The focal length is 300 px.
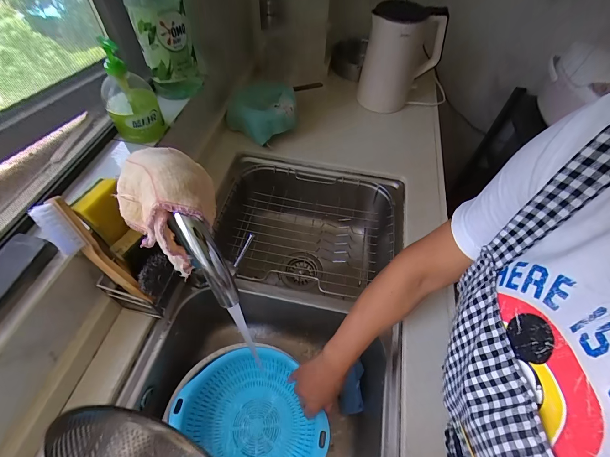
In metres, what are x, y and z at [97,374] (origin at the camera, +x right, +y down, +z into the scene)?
(-0.332, 0.233, 0.480)

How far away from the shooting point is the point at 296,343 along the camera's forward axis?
0.688m

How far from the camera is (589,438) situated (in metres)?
0.180

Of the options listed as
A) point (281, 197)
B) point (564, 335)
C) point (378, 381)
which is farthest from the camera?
point (281, 197)

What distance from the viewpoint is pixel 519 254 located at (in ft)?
0.818

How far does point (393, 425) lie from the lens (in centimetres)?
46.7

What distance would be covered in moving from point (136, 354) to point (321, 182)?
527 millimetres

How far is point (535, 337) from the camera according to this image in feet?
0.717

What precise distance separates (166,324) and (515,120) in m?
1.380

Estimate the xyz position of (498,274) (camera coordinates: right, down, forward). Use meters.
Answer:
(0.170, 0.040, 0.263)

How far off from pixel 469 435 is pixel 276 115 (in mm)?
686

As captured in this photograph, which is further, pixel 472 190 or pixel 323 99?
pixel 472 190

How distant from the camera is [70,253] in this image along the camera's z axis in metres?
0.403

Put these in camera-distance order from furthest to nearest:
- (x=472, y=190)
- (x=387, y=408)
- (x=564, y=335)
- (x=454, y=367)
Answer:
(x=472, y=190) → (x=387, y=408) → (x=454, y=367) → (x=564, y=335)

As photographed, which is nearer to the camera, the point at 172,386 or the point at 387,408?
the point at 387,408

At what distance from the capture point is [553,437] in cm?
19.6

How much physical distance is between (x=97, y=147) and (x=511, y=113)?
1.360m

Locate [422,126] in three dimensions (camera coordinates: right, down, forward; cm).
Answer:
(37.4, -32.5, 95.5)

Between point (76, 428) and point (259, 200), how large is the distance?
0.545 metres

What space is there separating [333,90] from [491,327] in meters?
0.890

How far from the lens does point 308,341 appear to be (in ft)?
2.245

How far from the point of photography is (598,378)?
0.180 meters
